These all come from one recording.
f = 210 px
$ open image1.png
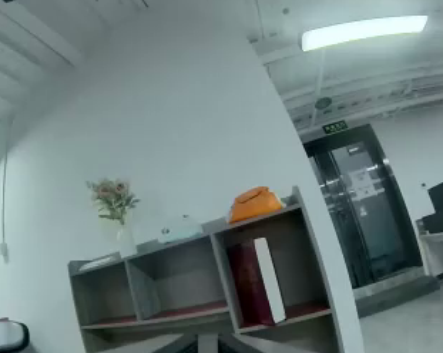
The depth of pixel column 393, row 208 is 2.9 m.
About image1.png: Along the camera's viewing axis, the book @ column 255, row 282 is 0.5 m out.
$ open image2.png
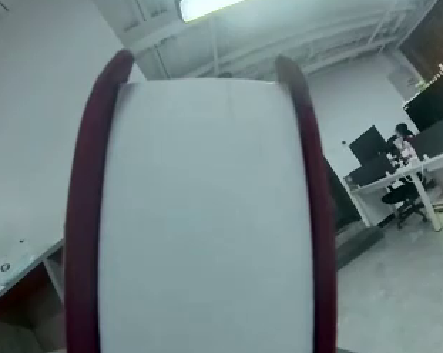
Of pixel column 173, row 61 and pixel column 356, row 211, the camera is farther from pixel column 356, row 211.
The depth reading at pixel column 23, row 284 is 0.3 m.
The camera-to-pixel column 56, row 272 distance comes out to 0.3 m.
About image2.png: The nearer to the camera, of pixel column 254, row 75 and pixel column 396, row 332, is pixel column 396, row 332.
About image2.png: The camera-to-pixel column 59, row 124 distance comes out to 0.5 m.
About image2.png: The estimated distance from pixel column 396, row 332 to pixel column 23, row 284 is 2.1 m.
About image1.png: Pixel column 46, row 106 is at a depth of 1.4 m.
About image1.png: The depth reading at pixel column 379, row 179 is 3.1 m.
